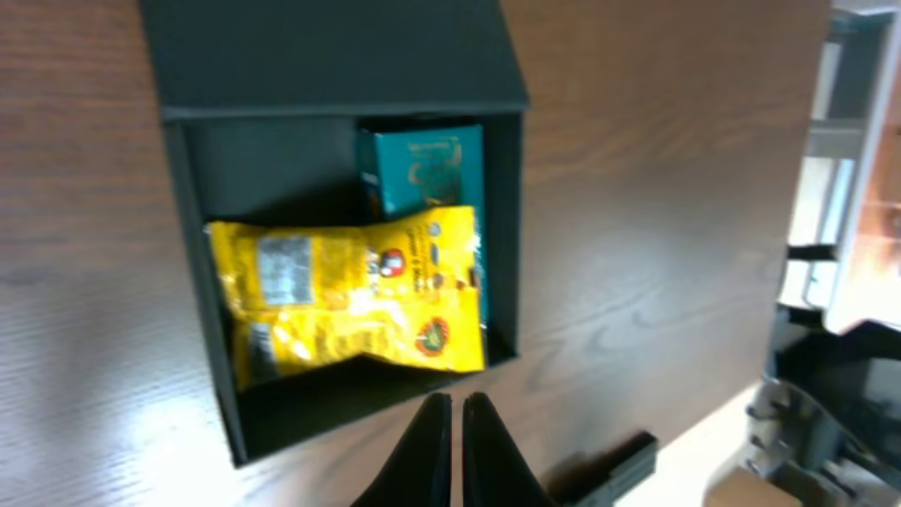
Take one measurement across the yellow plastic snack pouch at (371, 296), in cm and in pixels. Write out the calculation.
Actual span ≈ 15.9 cm
Edges: (228, 306), (478, 289)
Span in the image = √((478 - 228)² + (306 - 289)²) = 251 px
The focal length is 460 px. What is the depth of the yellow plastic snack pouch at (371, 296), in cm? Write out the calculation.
Depth = focal length × actual span / span in the image = 460 × 15.9 / 251 = 29.1 cm
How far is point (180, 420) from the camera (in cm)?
29.6
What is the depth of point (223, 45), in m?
0.20
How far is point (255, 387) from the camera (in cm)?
29.9
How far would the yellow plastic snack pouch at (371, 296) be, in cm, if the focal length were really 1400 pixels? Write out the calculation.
Depth = focal length × actual span / span in the image = 1400 × 15.9 / 251 = 88.7 cm
